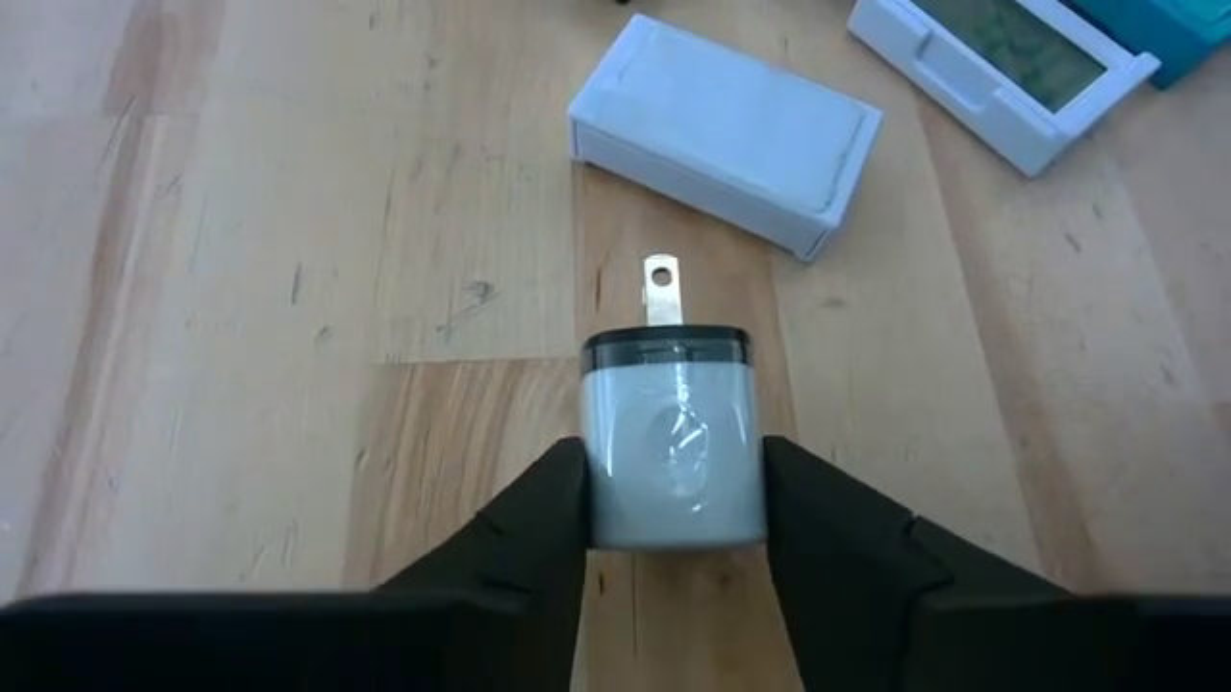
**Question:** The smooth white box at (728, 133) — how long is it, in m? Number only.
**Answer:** 0.062

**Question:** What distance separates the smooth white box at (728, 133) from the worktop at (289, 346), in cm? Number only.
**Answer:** 10.2

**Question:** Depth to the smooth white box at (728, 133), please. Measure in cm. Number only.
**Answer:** 13.2

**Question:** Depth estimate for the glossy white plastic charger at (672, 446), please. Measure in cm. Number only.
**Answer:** 9.2

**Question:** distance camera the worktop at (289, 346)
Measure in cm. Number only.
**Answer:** 12.7

